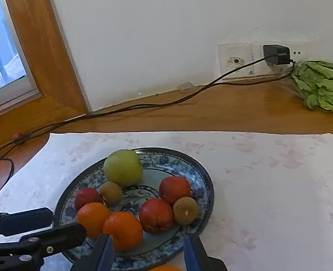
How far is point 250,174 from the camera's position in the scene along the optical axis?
9.95 inches

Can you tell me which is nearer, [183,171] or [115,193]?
[115,193]

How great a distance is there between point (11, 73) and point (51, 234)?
77.4cm

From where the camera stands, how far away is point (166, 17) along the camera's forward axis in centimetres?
46.9

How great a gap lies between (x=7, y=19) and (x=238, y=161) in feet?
1.939

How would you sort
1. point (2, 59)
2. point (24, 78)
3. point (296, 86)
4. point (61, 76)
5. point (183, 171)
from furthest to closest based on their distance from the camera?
point (2, 59), point (24, 78), point (61, 76), point (296, 86), point (183, 171)

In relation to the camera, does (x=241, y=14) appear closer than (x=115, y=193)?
No

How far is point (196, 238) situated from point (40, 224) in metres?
0.146

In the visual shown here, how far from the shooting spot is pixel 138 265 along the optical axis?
165mm

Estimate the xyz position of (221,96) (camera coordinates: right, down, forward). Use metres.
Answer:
(0.116, -0.084, 0.472)

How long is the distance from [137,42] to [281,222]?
44.8cm

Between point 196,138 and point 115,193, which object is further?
point 196,138

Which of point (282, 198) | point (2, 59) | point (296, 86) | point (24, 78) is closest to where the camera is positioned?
point (282, 198)

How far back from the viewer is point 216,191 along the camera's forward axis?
24.1 cm

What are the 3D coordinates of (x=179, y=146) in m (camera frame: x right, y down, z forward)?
(0.018, 0.016, 0.331)

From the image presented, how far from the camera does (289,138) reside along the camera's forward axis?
0.299 metres

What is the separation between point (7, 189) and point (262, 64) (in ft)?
2.024

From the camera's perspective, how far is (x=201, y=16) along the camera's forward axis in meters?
0.476

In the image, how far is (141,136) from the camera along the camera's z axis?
1.255 feet

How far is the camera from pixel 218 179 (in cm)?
25.6

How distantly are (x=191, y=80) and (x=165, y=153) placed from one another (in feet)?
1.002

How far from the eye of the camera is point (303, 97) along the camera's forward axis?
0.395m

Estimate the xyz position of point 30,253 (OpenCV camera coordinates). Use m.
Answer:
(-0.082, 0.067, 0.106)
